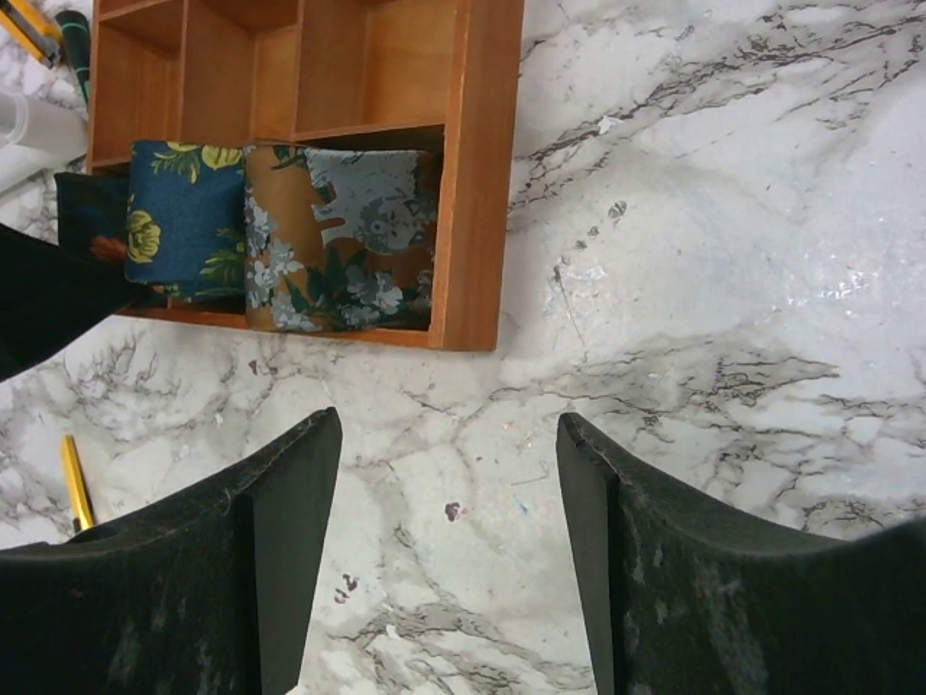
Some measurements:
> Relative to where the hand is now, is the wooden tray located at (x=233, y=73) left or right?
left
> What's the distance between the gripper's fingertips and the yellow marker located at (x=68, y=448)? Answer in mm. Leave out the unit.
415
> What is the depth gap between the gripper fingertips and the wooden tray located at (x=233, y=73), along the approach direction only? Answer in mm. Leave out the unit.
246
